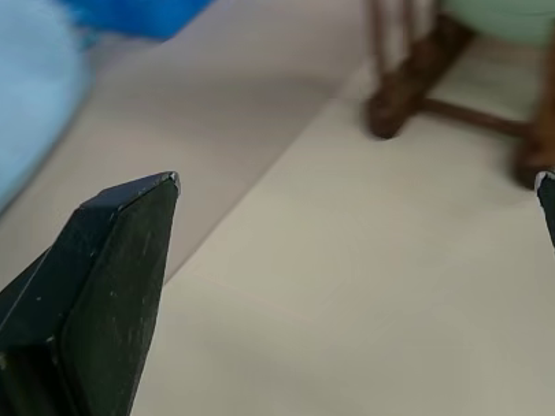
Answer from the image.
Which is further off, the spot at x=13, y=56 or the spot at x=494, y=115? The spot at x=13, y=56.
Determine the distance from the spot at x=21, y=106 to the spot at x=494, y=115. 0.320 metres.
Estimate how far from the lens the spot at x=465, y=192 is. 0.290 metres.
the spot at x=507, y=160 vs the spot at x=21, y=106, which is further away The spot at x=21, y=106.
Which of these is closer to the viewer: the spot at x=145, y=255 or the spot at x=74, y=152? The spot at x=145, y=255.
Could you tell me how far apart the spot at x=507, y=160 and the spot at x=13, y=56 really are? 0.353 metres.
